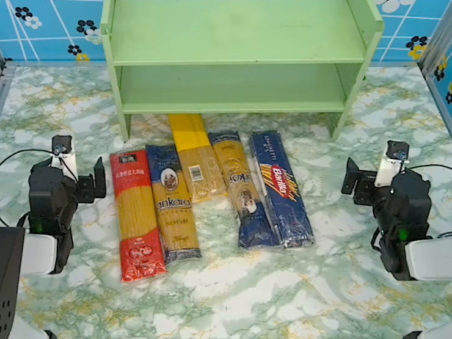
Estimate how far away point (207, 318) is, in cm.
82.2
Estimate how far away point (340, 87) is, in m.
1.011
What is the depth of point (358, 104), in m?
1.141
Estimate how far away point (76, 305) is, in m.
0.837
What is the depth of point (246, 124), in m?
1.097
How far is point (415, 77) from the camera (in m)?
1.199
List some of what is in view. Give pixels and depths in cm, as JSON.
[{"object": "green wooden shelf", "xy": [266, 55], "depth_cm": 85.9}]
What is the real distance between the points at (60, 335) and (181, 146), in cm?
44.5
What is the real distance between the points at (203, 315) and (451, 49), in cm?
90.4
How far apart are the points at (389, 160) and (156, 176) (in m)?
0.469
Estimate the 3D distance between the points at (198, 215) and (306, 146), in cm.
31.4
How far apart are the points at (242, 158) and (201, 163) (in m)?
0.098
